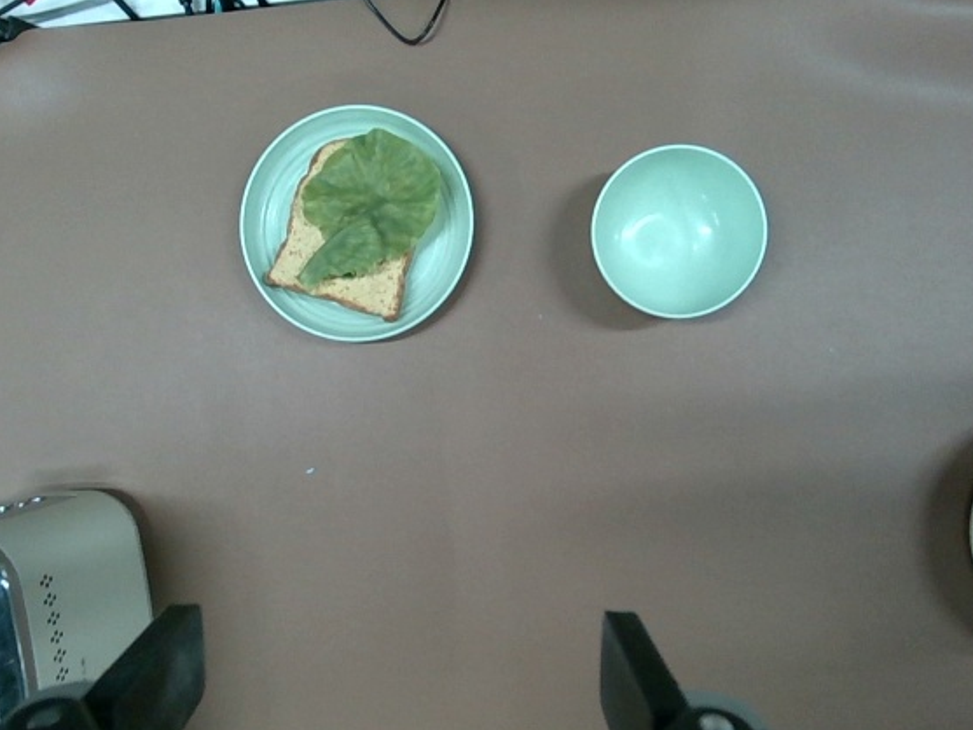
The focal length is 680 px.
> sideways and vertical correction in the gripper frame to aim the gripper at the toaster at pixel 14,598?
10.7in left and 3.8in down.
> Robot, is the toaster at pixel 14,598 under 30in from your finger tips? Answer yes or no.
Yes.
